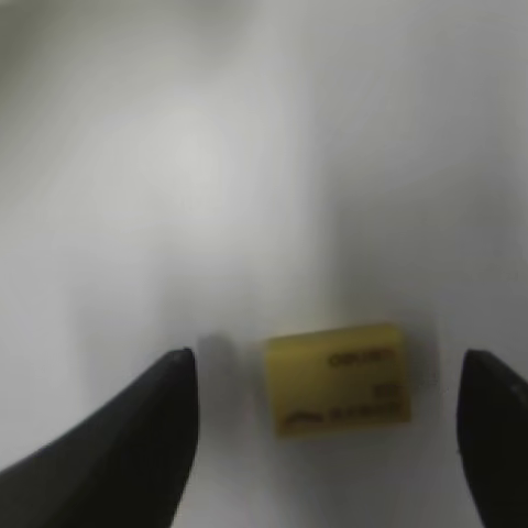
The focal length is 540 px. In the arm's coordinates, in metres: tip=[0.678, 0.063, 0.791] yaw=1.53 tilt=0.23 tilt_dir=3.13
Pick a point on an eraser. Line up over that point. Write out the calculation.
Eraser: pixel (339, 377)
Spot straight below the gripper: (324, 382)
Error right in the image ≈ 0.003 m
Error up in the image ≈ 0.001 m
Image right, in the arm's axes = (cos(yaw), sin(yaw)) = (cos(1.53), sin(1.53)) = (0.041, 0.999)
Image up, in the arm's axes = (-sin(yaw), cos(yaw)) = (-0.999, 0.041)
Move = error right * image right + error up * image up = 0.003 * (0.041, 0.999) + 0.001 * (-0.999, 0.041) = (-0.001, 0.003) m
Target = tip + move = (0.678, 0.063) + (-0.001, 0.003) = (0.677, 0.066) m
Distance to move = sqrt((-0.001)^2 + 0.003^2) = 0.003 m
Lined up to begin with (within 0.02 m)? 0.003 < 0.02, so yes
